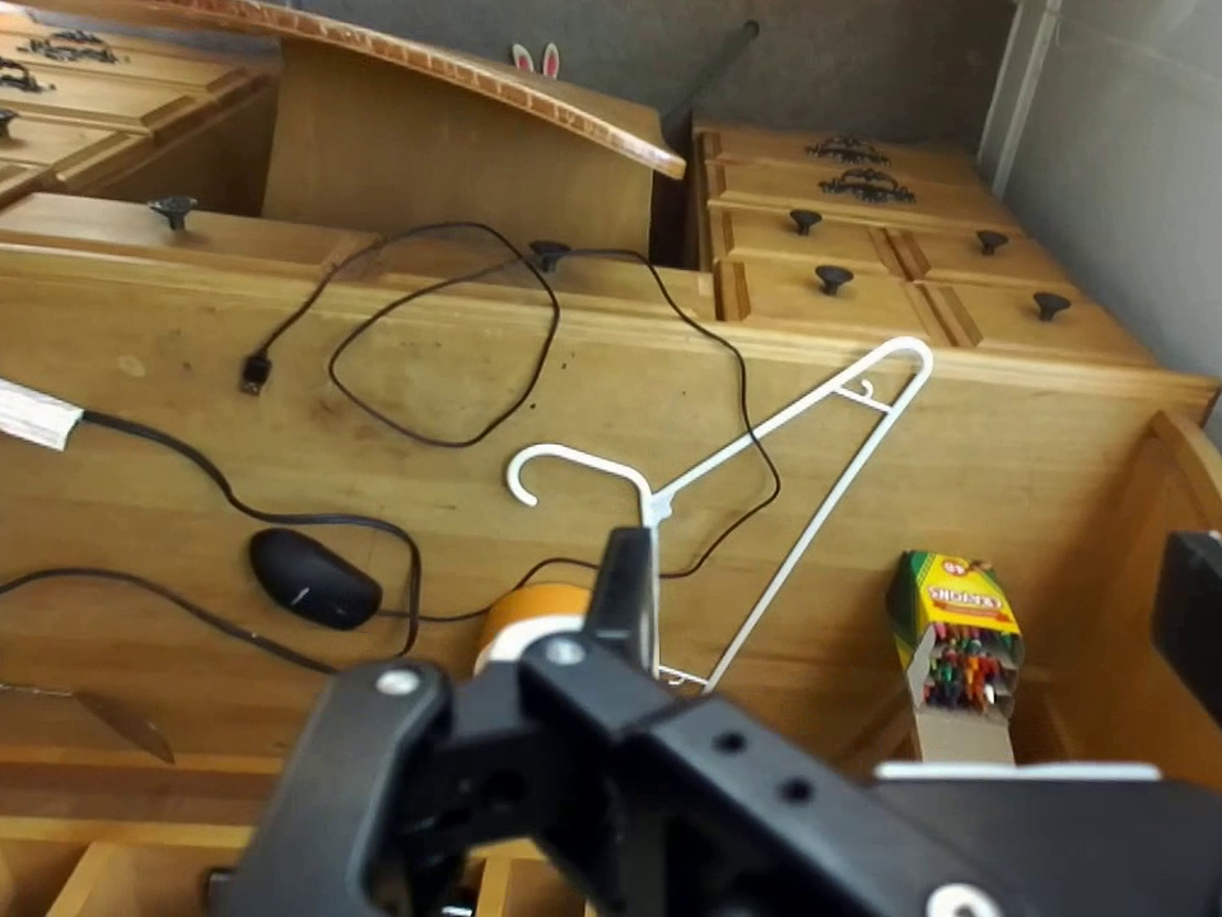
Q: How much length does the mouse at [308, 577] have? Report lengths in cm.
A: around 10.5 cm
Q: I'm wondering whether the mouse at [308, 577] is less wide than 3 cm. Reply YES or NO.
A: NO
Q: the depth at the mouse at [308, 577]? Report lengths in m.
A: Estimated at 0.709 m.
